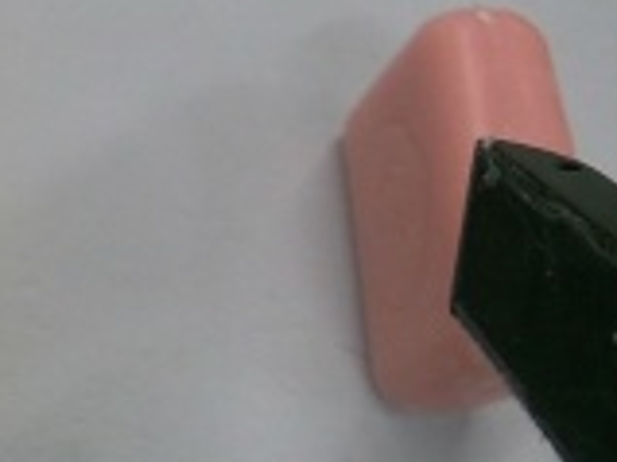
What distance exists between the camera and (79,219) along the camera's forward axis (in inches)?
7.59

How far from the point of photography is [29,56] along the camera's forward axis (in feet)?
0.673

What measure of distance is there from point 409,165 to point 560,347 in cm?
9.6

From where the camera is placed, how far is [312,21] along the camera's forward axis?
241 millimetres

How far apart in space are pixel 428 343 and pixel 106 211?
0.078m

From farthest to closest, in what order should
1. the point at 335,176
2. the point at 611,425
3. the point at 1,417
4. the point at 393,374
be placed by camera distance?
the point at 335,176
the point at 393,374
the point at 1,417
the point at 611,425

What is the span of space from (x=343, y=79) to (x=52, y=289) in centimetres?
10.1

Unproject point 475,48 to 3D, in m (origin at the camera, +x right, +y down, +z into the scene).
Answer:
(0.033, -0.037, 0.182)

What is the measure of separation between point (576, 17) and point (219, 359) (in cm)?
16.0

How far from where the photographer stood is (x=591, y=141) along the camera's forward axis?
0.257m

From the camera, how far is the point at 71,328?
18.2 centimetres

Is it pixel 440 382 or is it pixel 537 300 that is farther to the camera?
pixel 440 382

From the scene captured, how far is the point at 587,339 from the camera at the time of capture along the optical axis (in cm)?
9.1

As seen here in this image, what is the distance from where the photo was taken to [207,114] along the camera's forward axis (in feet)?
0.711

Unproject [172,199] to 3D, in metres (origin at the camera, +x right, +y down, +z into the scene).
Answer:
(-0.034, -0.008, 0.204)

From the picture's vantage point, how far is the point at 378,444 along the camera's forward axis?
197mm

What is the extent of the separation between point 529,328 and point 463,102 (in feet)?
0.280

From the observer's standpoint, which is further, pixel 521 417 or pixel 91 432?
pixel 521 417

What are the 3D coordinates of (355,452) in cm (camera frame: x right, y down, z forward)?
(0.9, 4.9, 19.4)

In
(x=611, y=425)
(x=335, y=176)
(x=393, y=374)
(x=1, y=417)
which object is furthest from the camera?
(x=335, y=176)

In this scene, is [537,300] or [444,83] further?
[444,83]

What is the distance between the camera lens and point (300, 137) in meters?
0.224

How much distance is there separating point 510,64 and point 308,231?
6.1 cm
